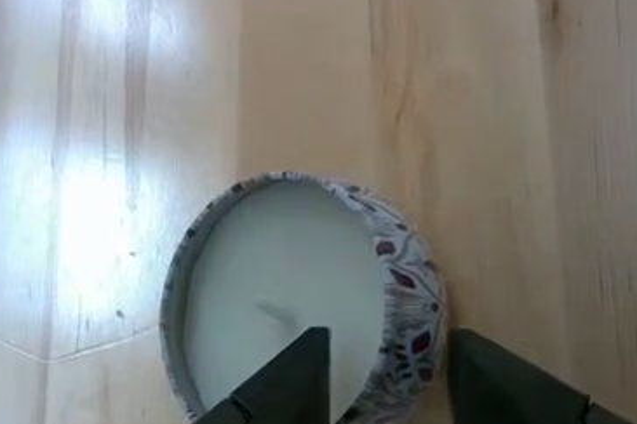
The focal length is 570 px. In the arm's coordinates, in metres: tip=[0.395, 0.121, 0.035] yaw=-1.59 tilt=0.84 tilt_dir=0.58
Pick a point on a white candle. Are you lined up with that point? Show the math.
White candle: pixel (301, 315)
Where the gripper would land, going straight down: (391, 365)
Gap right in the picture ~ -0.016 m
Gap up in the picture ~ 0.011 m
Picture right, in the arm's axes = (cos(yaw), sin(yaw)) = (cos(-1.59), sin(-1.59)) = (-0.019, -1.000)
Picture up, in the arm's axes = (-sin(yaw), cos(yaw)) = (1.000, -0.019)
Move = gap right * picture right + gap up * picture up = -0.016 * (-0.019, -1.000) + 0.011 * (1.000, -0.019) = (0.011, 0.016) m
Target = tip + move = (0.395, 0.121) + (0.011, 0.016) = (0.406, 0.137) m
Length of the move = sqrt(0.011**2 + 0.016**2) = 0.019 m
Lined up (within 0.02 m)? 0.019 < 0.02, so yes
